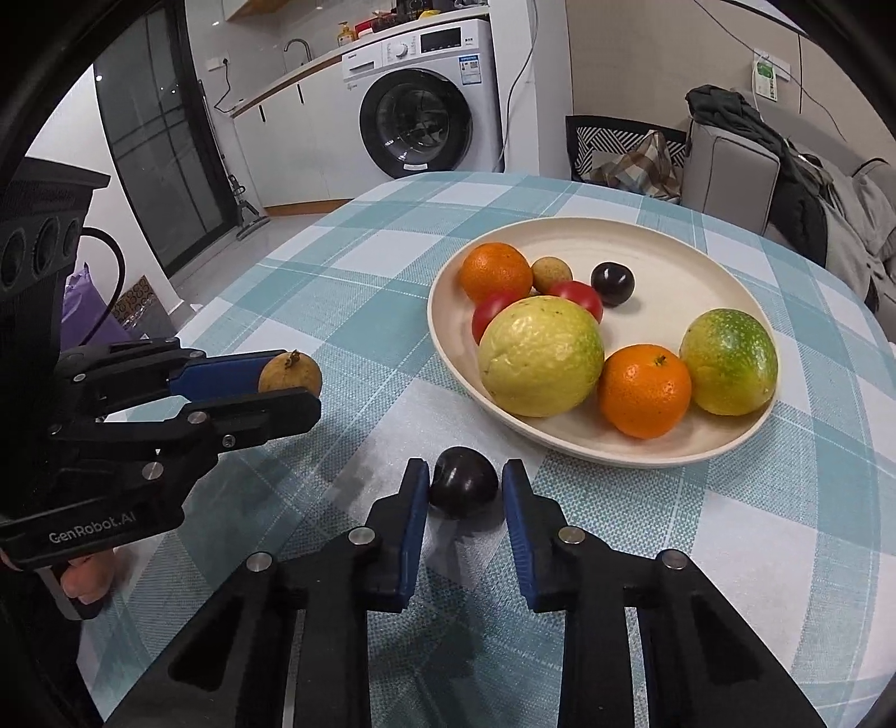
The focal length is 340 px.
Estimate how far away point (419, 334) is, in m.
0.198
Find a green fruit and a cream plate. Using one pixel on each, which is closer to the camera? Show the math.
Green fruit: pixel (542, 347), depth ~ 11.6 cm
Cream plate: pixel (679, 284), depth ~ 19.2 cm
Comparison: 11.6 < 19.2
Answer: green fruit
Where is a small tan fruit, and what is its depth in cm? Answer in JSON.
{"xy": [287, 370], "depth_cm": 12.2}
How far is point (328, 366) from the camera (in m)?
0.191
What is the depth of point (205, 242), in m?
1.625
